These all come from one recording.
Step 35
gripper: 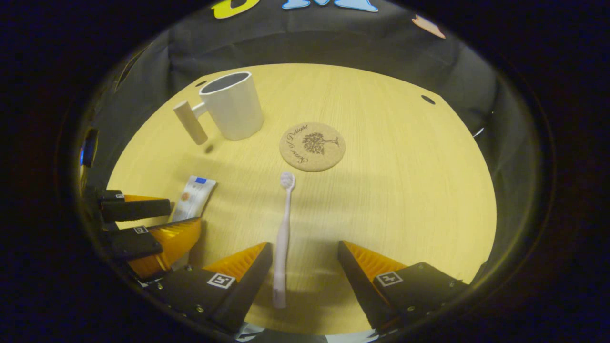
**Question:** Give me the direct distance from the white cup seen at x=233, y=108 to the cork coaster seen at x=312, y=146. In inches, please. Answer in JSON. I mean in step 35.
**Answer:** {"value_in": 4.9}

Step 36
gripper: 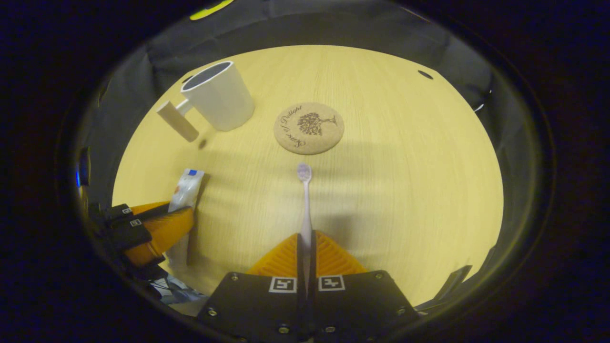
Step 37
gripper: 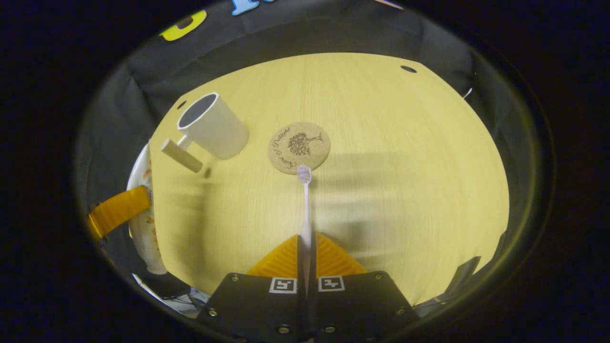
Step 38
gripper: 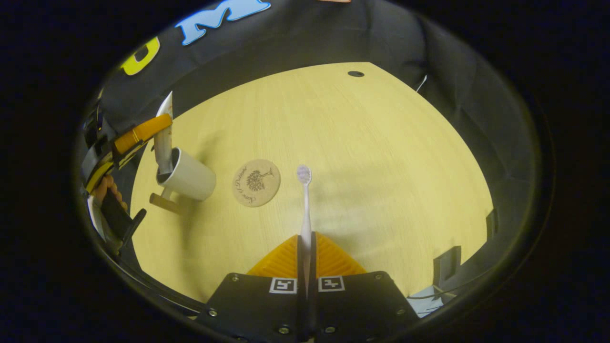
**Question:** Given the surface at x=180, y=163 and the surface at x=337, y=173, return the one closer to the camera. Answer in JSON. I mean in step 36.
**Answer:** {"value": "surface at x=337, y=173"}

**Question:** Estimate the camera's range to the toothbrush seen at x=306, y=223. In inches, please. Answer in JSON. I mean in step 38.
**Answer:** {"value_in": 6.0}

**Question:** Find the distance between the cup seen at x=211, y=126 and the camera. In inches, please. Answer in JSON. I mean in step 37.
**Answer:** {"value_in": 6.7}

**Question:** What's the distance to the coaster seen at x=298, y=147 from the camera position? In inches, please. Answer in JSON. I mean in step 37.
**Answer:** {"value_in": 8.8}

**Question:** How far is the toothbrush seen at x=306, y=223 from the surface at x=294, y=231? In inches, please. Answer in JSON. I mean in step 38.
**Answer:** {"value_in": 3.1}

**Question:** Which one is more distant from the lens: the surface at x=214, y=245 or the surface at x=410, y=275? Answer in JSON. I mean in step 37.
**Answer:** {"value": "surface at x=214, y=245"}

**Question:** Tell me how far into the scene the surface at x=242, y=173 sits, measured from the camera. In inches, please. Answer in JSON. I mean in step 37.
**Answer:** {"value_in": 9.0}

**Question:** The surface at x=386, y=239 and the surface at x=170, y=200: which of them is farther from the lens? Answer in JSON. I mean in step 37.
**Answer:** {"value": "surface at x=170, y=200"}

